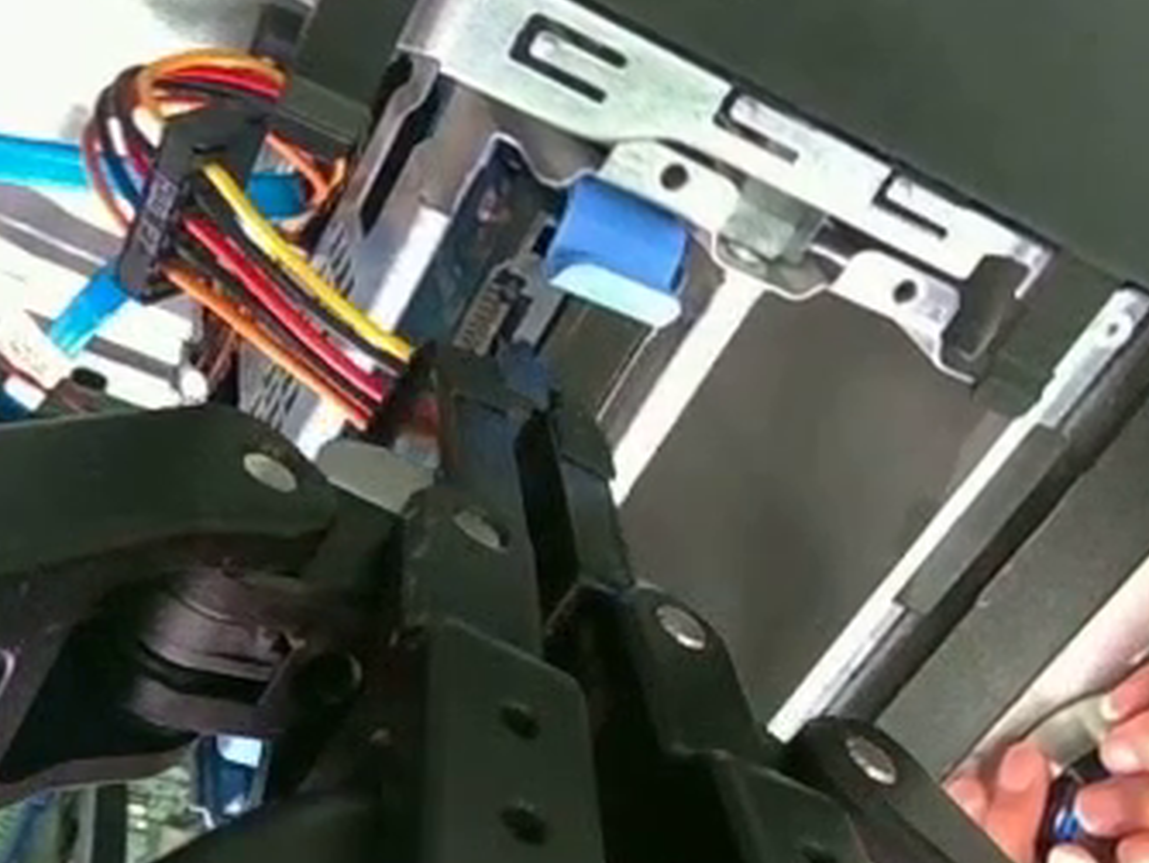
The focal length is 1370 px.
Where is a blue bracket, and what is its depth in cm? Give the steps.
Location: (617, 259)
Edges: (601, 303), (641, 197)
Size in the image = √((641 − 601)² + (303 − 197)²) = 113 px
True size ≈ 1.4 cm
Depth = focal length × true size ÷ size in the image = 1370 × 1.4 ÷ 113 = 17.0 cm
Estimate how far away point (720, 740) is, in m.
0.110
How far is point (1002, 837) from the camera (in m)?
0.438
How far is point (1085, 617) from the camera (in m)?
0.186
